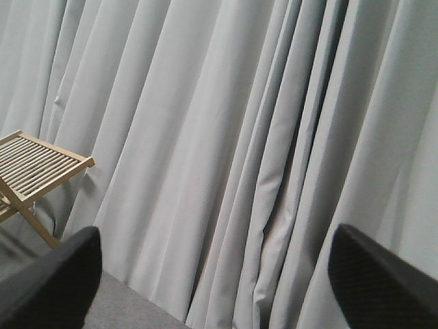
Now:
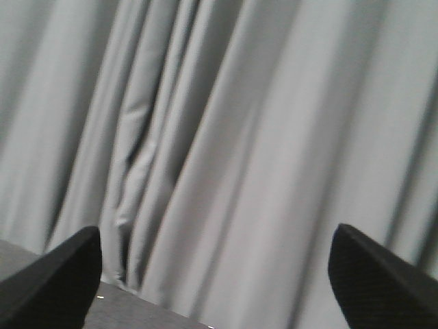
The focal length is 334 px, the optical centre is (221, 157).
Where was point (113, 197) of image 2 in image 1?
[251, 269]
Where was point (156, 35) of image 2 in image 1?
[289, 110]
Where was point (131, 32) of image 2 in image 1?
[266, 110]
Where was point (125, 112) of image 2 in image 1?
[260, 183]
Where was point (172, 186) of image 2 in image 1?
[311, 261]
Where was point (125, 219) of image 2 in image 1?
[264, 295]
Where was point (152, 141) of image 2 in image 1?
[289, 213]
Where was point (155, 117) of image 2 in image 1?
[290, 189]
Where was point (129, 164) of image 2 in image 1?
[266, 236]
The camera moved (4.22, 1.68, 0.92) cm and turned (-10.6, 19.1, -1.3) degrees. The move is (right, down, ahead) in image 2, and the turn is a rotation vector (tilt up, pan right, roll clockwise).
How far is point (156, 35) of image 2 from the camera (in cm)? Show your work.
In image 1: (289, 110)
Lens distortion: small
With the camera's turn undone = (289, 110) rotated by (10.6, -19.1, 1.3) degrees = (178, 45)
Disparity in x = 178 - 156 = 22 px
Pixels from centre = 178 - 221 = -43 px
Depth = (focal length · move right - pixels from centre · move ahead) / disparity = (334 · 4.22 - (-43) · 0.92) / 22 = (1409.48 - (-39.56)) / 22 = 1449.04 / 22 = 65.9 cm
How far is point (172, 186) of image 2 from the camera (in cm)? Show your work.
In image 1: (311, 261)
Lens distortion: small
With the camera's turn undone = (311, 261) rotated by (10.6, -19.1, 1.3) degrees = (194, 194)
Disparity in x = 194 - 172 = 22 px
Pixels from centre = 194 - 221 = -27 px
Depth = (focal length · move right - pixels from centre · move ahead) / disparity = (334 · 4.22 - (-27) · 0.92) / 22 = (1409.48 - (-24.84)) / 22 = 1434.32 / 22 = 65.2 cm
